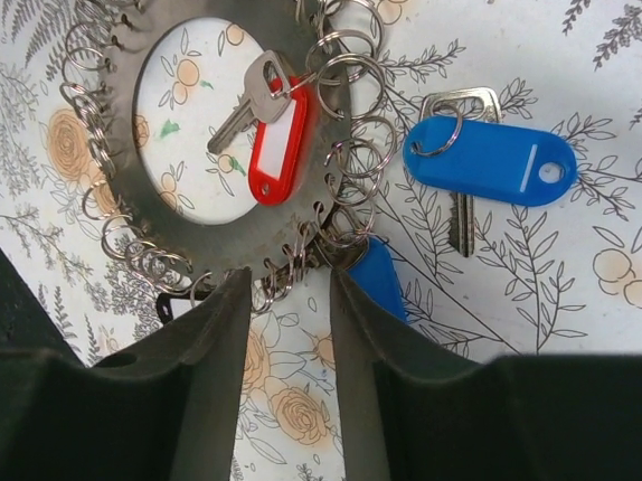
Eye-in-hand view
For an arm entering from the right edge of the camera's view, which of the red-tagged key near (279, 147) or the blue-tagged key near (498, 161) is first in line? the blue-tagged key
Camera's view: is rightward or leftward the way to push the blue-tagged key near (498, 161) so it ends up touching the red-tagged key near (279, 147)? leftward
